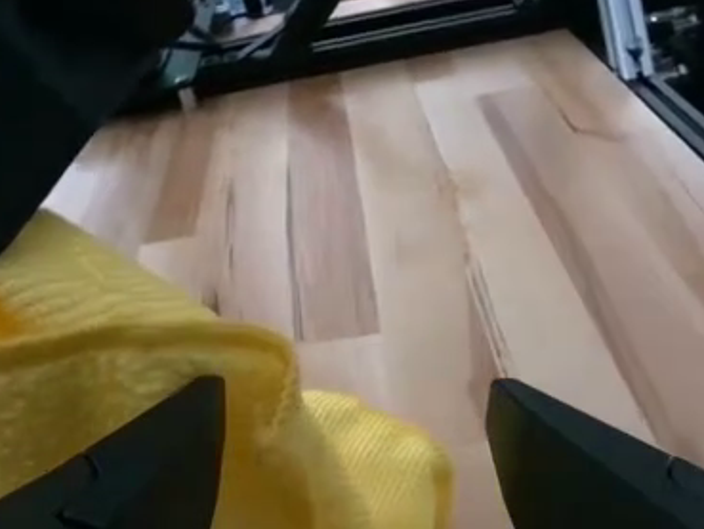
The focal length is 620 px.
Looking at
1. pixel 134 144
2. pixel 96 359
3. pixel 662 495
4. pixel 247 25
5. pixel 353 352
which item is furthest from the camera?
pixel 247 25

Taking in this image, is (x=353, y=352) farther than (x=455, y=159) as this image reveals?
No

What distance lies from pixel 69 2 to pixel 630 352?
0.775 feet

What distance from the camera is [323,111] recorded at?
48.8 centimetres

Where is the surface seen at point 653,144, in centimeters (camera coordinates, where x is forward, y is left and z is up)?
(37.7, -17.6, 7.0)

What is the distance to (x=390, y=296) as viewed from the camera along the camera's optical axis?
0.304 m

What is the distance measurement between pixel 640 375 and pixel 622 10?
314 mm

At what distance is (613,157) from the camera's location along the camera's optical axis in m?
0.373

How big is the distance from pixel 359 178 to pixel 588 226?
0.141 m

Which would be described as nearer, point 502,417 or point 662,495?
point 662,495

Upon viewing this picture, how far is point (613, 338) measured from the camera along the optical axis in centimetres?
26.3

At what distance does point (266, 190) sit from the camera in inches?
15.93

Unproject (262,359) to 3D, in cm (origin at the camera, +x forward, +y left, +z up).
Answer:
(10.6, 1.6, -1.7)

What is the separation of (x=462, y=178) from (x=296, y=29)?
0.754 ft

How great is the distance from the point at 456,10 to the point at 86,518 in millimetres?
566

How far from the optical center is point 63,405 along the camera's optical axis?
8.8cm

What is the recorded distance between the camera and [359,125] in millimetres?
457

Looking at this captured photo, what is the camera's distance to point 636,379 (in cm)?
24.5

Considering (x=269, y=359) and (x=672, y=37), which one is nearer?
(x=269, y=359)

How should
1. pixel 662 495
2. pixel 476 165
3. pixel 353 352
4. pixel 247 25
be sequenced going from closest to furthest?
1. pixel 662 495
2. pixel 353 352
3. pixel 476 165
4. pixel 247 25

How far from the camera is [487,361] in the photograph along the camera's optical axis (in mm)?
263

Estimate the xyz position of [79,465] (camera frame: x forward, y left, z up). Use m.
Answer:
(0.066, 0.031, -0.022)

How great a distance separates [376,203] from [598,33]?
26.0cm
